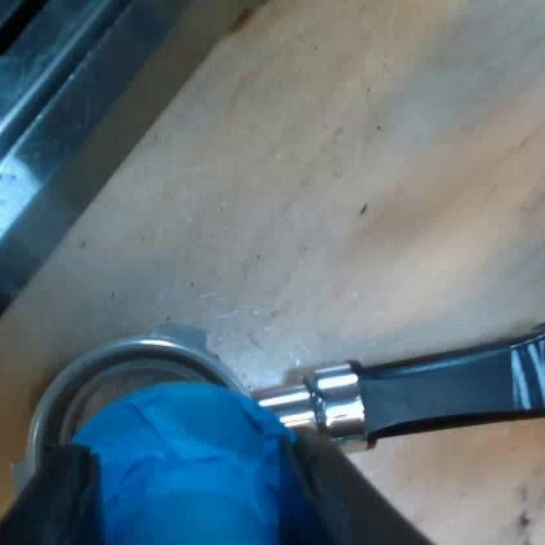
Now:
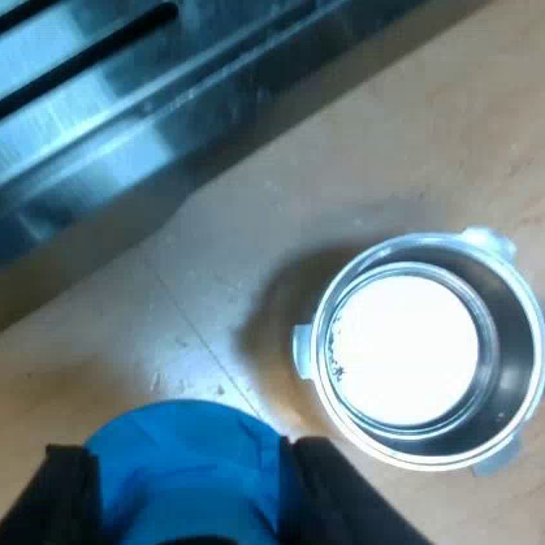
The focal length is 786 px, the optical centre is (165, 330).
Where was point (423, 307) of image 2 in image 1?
hidden
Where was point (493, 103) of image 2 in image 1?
[204, 216]
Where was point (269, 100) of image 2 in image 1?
out of view
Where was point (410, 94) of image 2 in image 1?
[121, 238]
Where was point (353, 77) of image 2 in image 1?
[22, 272]
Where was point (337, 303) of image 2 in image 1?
hidden
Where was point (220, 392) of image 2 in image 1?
out of view
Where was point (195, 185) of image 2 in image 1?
out of view
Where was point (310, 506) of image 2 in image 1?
on the gripper
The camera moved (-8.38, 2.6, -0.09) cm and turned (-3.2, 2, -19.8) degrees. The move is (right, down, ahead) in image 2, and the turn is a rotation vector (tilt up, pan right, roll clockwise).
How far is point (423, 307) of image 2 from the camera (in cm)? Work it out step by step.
Match in image 1: hidden, so can't triangulate
Estimated depth ≈ 21.8 cm
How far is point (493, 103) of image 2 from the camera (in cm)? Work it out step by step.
Match in image 1: (204, 216)
Lens distortion: small
Corrected for the turn = (204, 216) rotated by (3.2, -2, 19.8) degrees = (221, 187)
Disparity in x = 221 − 493 = -272 px
Pixels from centre = 221 − 165 = 56 px
Depth = (focal length × move right − pixels from centre × move ahead) ÷ disparity = (786 × (-8.38) − 56 × (-0.09)) ÷ (-272) = (-6586.68 − (-5.04)) ÷ (-272) = -6581.64 ÷ (-272) = 24.2 cm
